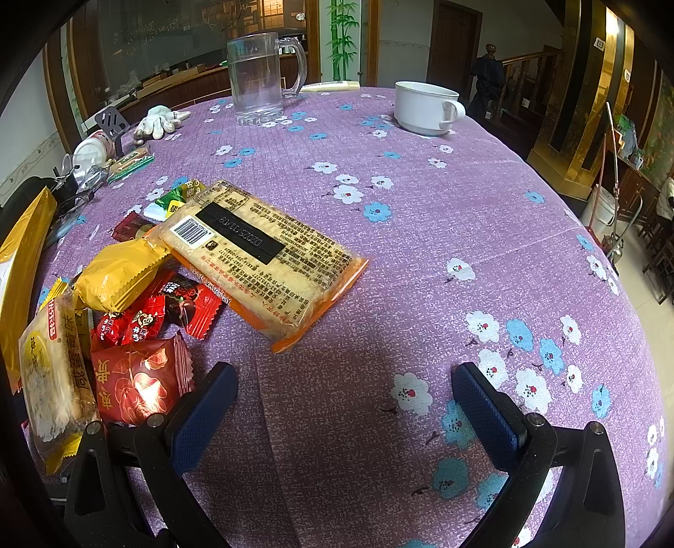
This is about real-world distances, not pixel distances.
the spot at pixel [491, 265] to the spot at pixel [410, 409] dist: 4.2in
the spot at pixel [521, 177] compared to the spot at pixel [341, 422], nearer: the spot at pixel [341, 422]
real distance the spot at pixel [341, 422] to the spot at pixel [380, 450]: 0.8in
the spot at pixel [380, 450] depth value: 3.6in
point-to-point distance the spot at pixel [404, 498]–the spot at pixel [521, 177]: 12.5in
depth to the spot at pixel [404, 498]: 3.1in
depth reading for the spot at pixel [455, 245]: 6.3in
the spot at pixel [410, 409] camera distance: 4.0in
